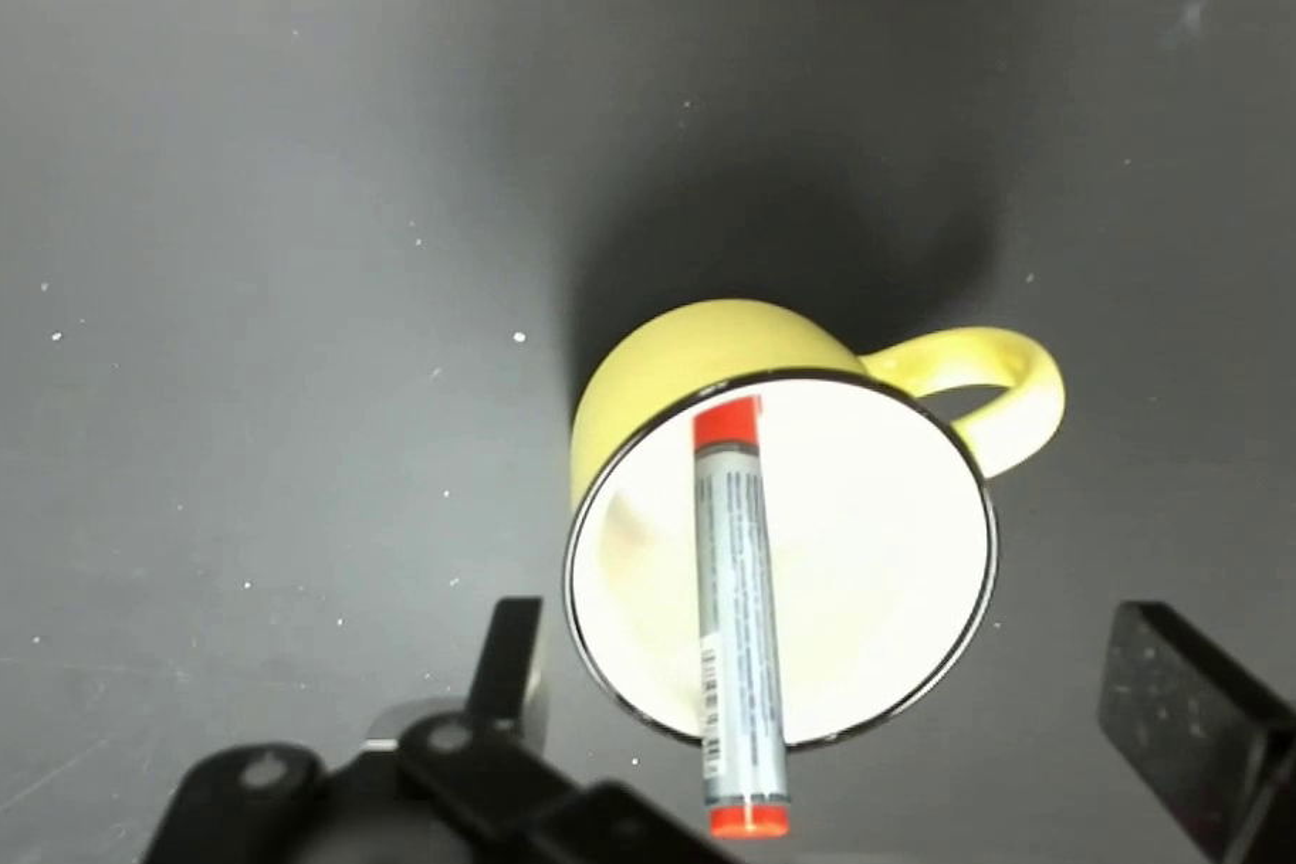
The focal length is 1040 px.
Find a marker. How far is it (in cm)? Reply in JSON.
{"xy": [737, 610], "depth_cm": 24.3}
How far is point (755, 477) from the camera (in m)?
0.260
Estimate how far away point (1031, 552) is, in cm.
33.7
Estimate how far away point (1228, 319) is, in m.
0.308
